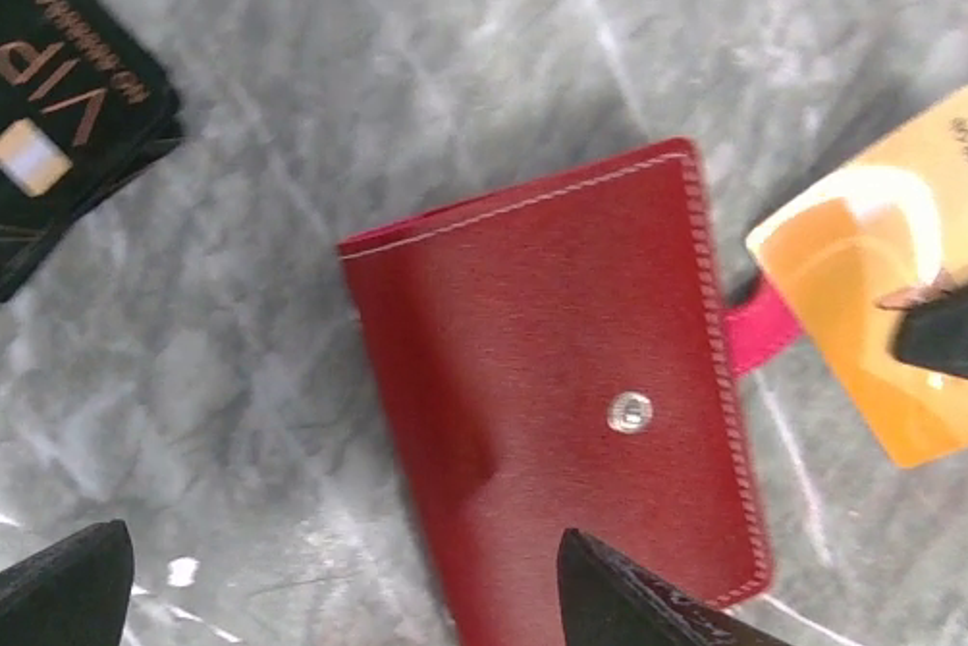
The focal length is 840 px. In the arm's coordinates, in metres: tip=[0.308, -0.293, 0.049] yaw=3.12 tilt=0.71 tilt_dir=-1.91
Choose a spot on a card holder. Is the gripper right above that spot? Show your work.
Card holder: pixel (533, 294)
Spot straight below the gripper: (305, 490)
Offset right in the picture ≈ 0.043 m
Offset up in the picture ≈ 0.044 m
Picture right, in the arm's axes = (cos(yaw), sin(yaw)) = (cos(3.12), sin(3.12)) = (-1.000, 0.022)
Picture up, in the arm's axes = (-sin(yaw), cos(yaw)) = (-0.022, -1.000)
Move = offset right × picture right + offset up × picture up = 0.043 × (-1.000, 0.022) + 0.044 × (-0.022, -1.000) = (-0.044, -0.043) m
New position = tip + move = (0.308, -0.293) + (-0.044, -0.043) = (0.264, -0.336) m
Distance to move = √((-0.044)² + (-0.043)²) = 0.062 m
Lined up (within 0.02 m)? 0.062 ≥ 0.02, so no
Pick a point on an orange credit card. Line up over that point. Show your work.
Orange credit card: pixel (926, 216)
Spot straight below the gripper: (305, 490)
Offset right in the picture ≈ 0.141 m
Offset up in the picture ≈ 0.061 m
Picture right, in the arm's axes = (cos(yaw), sin(yaw)) = (cos(3.12), sin(3.12)) = (-1.000, 0.022)
Picture up, in the arm's axes = (-sin(yaw), cos(yaw)) = (-0.022, -1.000)
Move = offset right × picture right + offset up × picture up = 0.141 × (-1.000, 0.022) + 0.061 × (-0.022, -1.000) = (-0.142, -0.058) m
New position = tip + move = (0.308, -0.293) + (-0.142, -0.058) = (0.166, -0.351) m
Distance to move = √((-0.142)² + (-0.058)²) = 0.153 m
Lined up before the move (within 0.02 m)? 0.153 ≥ 0.02, so no
